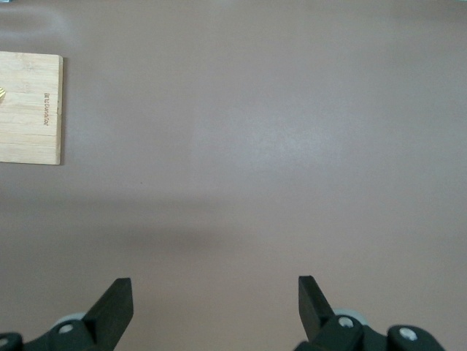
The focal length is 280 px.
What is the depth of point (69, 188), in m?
0.64
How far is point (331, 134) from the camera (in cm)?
62.4
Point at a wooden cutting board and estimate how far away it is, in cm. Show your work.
Position in the image: (30, 76)
Edges: (31, 53), (31, 163)
Size in pixels = 163 - 53 = 110 px
Physical size: about 23.7 cm
Depth = focal length * physical size / size in pixels = 280 * 23.7 / 110 = 60.3 cm
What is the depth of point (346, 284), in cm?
64.3
